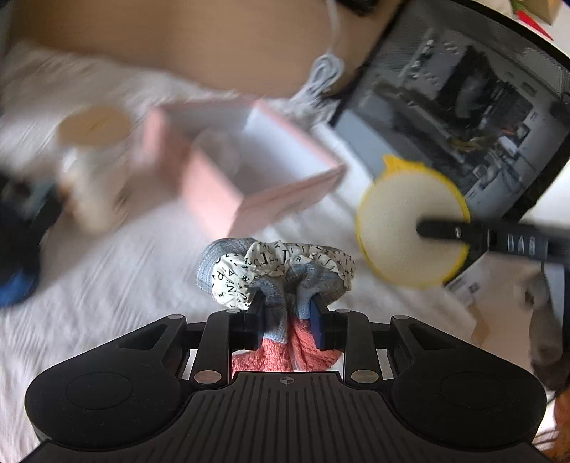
Input: Identify whichever of pixel (161, 128) and pixel (366, 164) lies farther from the camera.
Output: pixel (366, 164)
Input: Between pixel (268, 23) and pixel (269, 338), which is at greater depth?
Output: pixel (268, 23)
Input: What distance is pixel (161, 193) from the camera at? Give it in millimeters.
Output: 292
